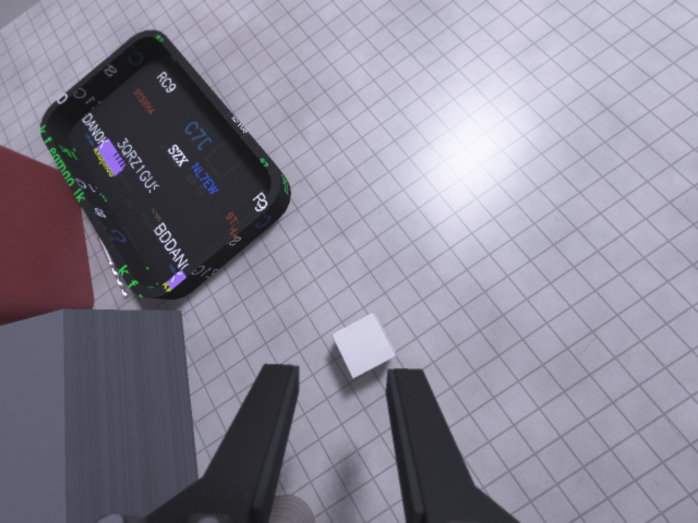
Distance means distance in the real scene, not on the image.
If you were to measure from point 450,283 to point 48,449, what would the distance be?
200 millimetres

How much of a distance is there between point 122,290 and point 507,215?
26.2 cm

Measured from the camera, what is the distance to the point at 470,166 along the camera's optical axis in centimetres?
18.1

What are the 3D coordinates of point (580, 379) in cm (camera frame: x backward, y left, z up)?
(-15.1, -12.4, -6.3)

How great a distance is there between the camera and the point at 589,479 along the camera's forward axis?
0.469 ft

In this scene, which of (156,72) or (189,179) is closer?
(189,179)

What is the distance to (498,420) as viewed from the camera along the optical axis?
0.504 ft

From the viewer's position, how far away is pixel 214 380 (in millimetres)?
181

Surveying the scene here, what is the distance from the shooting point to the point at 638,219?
0.161 m

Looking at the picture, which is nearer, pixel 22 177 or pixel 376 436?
pixel 376 436

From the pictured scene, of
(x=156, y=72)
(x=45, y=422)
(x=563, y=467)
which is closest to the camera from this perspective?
(x=45, y=422)

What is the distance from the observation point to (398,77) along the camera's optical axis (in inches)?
7.89

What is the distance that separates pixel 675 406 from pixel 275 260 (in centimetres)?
23.2

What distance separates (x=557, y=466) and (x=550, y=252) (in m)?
0.114

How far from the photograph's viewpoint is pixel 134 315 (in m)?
0.157

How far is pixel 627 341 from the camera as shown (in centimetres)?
15.1

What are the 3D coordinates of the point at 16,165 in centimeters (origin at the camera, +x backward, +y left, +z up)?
(-18.9, 22.2, 6.4)

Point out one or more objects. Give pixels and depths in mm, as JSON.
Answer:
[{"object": "tray", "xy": [161, 168], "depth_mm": 213}, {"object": "block", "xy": [94, 415], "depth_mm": 125}, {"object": "cube", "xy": [363, 344], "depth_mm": 147}]
